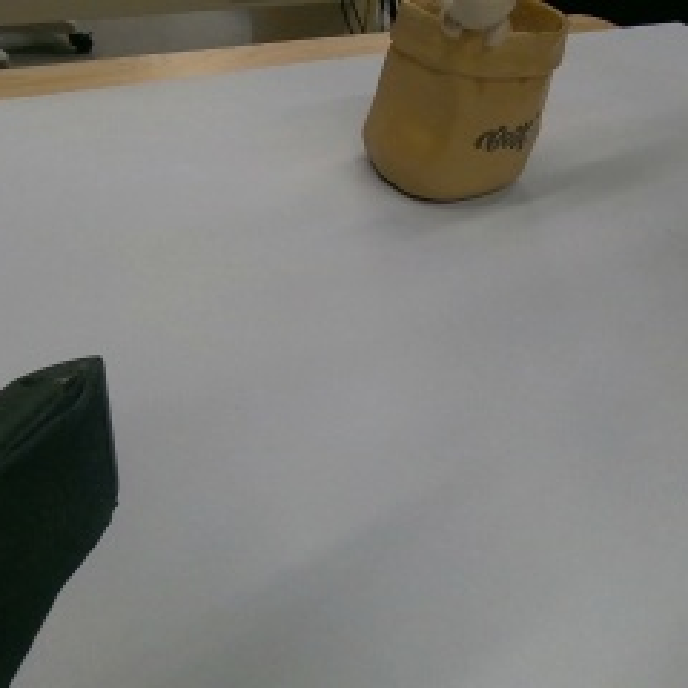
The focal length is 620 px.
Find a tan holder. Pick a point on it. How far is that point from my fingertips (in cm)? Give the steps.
Where the fingertips would meet: pixel (392, 385), depth ≈ 11.4 cm
Tan holder: pixel (462, 110), depth ≈ 26.7 cm
Forward = object depth - fingertip depth = 26.7 - 11.4 = 15.3 cm
Right of the fingertips ≈ 4.3 cm
Down from the fingertips ≈ -10.8 cm
Straight-line distance = √(forward² + right² + down²) = √(15.3² + 4.3² + (-10.8)²) = 19.2 cm
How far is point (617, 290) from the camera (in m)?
0.26
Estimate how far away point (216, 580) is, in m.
0.15
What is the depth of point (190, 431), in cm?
18.5
